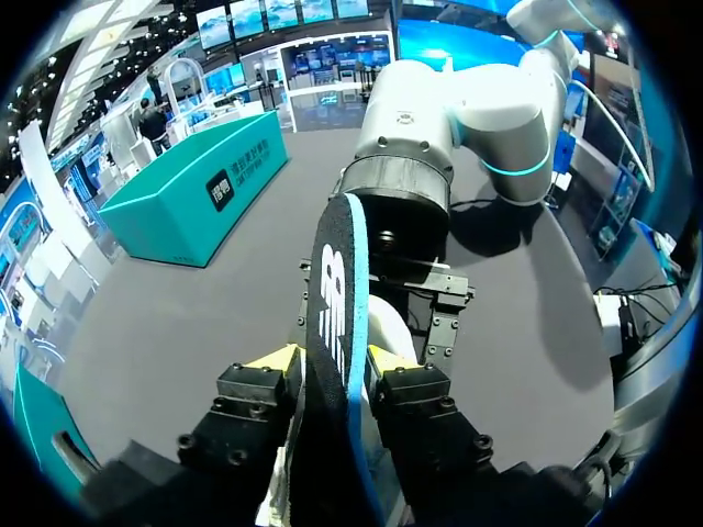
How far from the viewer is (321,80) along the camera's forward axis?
4256 mm

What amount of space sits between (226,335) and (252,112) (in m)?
5.455

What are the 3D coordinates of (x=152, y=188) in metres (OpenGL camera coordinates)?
(-0.468, 0.182, -0.403)

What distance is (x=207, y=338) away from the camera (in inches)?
9.23

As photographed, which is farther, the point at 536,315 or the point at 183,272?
the point at 183,272

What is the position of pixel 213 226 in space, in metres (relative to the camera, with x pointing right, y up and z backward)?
(-0.206, 0.057, -0.326)

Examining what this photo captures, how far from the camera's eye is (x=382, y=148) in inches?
6.66

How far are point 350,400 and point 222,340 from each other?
219mm

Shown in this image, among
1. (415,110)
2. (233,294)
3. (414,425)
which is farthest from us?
(233,294)

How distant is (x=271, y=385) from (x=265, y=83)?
6599 millimetres

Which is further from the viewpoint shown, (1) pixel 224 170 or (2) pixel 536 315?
(1) pixel 224 170

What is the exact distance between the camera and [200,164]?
0.271 meters

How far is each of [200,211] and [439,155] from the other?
317 millimetres

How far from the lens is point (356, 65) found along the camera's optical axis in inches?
151.02

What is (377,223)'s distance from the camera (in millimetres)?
118

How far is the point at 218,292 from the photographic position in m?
0.281

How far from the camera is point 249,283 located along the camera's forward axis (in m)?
0.286

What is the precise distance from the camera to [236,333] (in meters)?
0.238

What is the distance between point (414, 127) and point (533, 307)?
0.244 m

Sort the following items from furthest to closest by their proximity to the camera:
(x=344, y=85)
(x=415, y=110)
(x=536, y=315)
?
(x=344, y=85) → (x=536, y=315) → (x=415, y=110)

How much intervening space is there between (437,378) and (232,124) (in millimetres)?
645

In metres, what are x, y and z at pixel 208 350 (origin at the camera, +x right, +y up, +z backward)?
(-0.158, -0.102, -0.224)

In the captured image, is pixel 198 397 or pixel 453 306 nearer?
pixel 453 306
